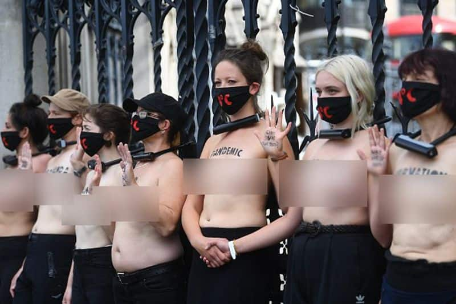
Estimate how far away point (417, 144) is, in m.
3.61
